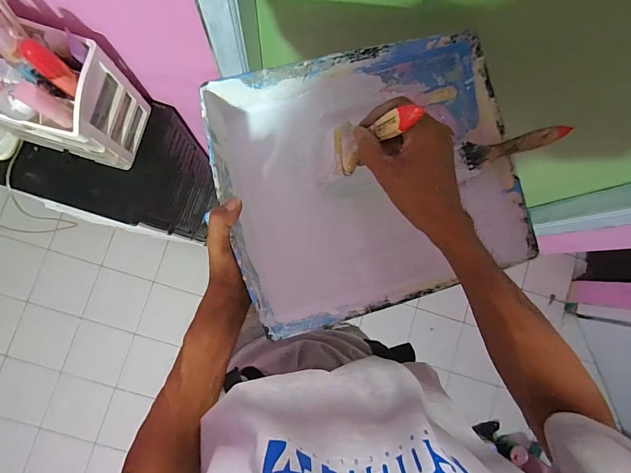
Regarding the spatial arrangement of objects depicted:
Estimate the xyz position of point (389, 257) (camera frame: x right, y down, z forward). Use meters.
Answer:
(0.089, 0.025, 0.442)

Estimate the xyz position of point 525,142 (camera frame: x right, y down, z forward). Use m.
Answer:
(0.252, -0.112, 0.438)

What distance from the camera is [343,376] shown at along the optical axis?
378 millimetres

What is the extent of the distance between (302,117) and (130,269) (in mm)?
1980

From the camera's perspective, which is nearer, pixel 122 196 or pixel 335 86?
pixel 335 86

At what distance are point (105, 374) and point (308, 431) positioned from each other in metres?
2.225

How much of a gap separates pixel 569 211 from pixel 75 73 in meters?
1.185

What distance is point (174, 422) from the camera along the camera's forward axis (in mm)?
368

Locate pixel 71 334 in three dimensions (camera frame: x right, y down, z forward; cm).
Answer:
(-139.0, 56.0, 208.7)

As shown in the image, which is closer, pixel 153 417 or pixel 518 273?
pixel 153 417

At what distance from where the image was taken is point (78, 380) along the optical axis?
82.04 inches

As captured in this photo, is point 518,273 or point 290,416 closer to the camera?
point 290,416

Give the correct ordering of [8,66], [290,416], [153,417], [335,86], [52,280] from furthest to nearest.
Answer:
1. [52,280]
2. [8,66]
3. [335,86]
4. [153,417]
5. [290,416]

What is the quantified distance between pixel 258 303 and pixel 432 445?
0.212 metres

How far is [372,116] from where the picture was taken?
0.350m

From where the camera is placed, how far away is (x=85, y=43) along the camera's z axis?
643mm

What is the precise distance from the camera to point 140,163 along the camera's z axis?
3.208 ft

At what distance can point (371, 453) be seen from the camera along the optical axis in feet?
0.901

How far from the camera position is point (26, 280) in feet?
6.698

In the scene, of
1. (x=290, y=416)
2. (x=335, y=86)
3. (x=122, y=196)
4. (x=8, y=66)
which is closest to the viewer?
(x=290, y=416)

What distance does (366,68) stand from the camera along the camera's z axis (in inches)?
17.74

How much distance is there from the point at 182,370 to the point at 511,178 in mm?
443

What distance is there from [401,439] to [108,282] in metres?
2.217
